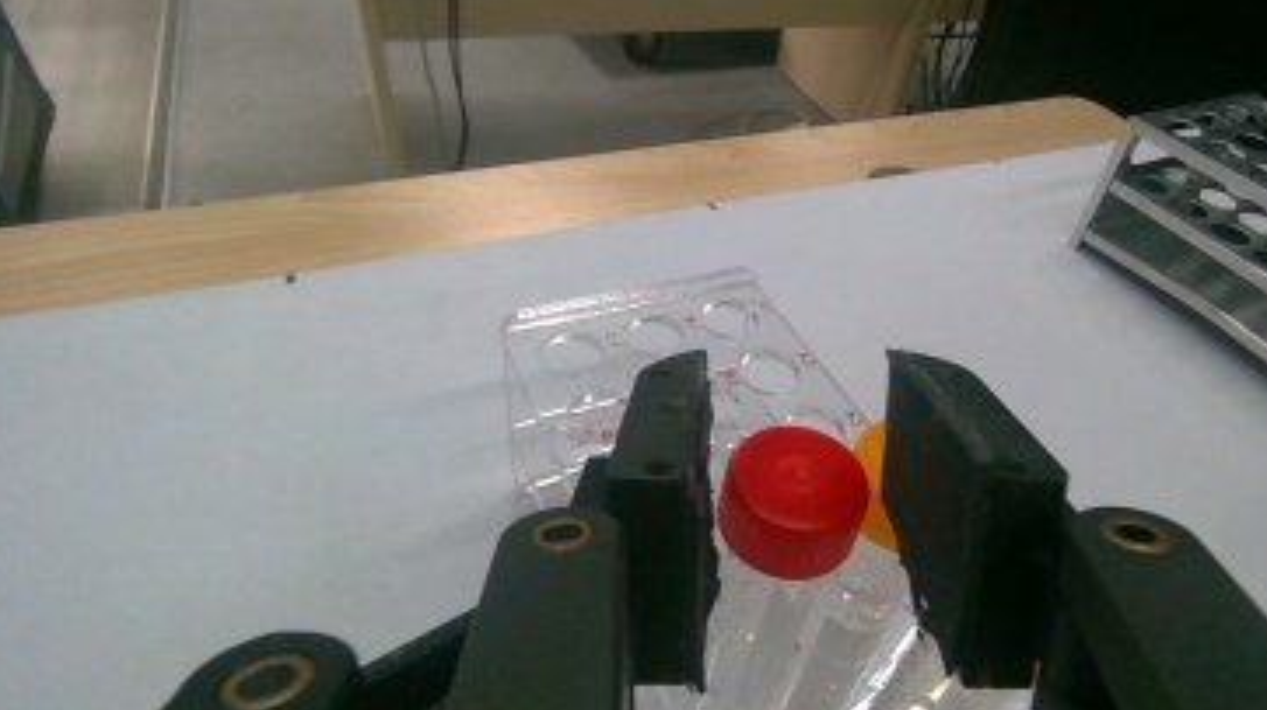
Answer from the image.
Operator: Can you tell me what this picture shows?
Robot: A dark two-fingered gripper is positioned around a red-capped clear tube, with an orange cap beside it, a clear rack on a white-covered table and a metal rack off to the right.
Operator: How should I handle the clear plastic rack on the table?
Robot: Hold it by its sides and keep it level so nothing in it tips out.
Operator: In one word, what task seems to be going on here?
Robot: Grasping
